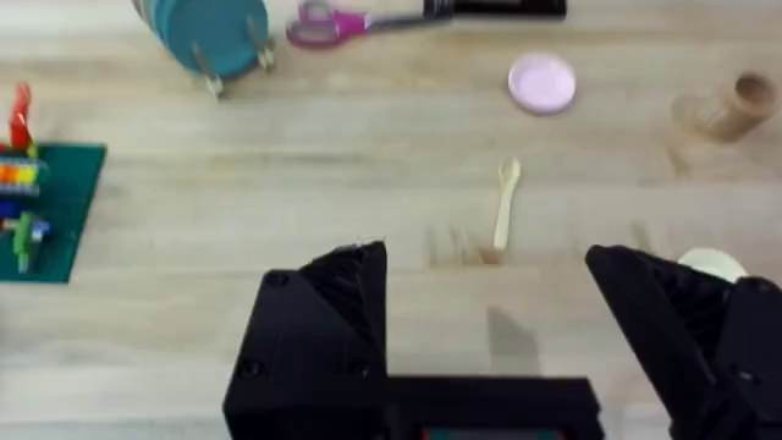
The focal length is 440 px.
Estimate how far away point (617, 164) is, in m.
0.500
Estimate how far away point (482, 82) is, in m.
0.538
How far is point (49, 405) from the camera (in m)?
0.409
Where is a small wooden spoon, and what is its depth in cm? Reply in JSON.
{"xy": [506, 204], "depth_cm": 48.0}
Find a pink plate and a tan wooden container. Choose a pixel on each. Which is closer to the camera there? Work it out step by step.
Pink plate: at (541, 83), depth ≈ 53.2 cm
Tan wooden container: at (737, 104), depth ≈ 46.6 cm
Compare the depths: 46.6 < 53.2
Closer: tan wooden container
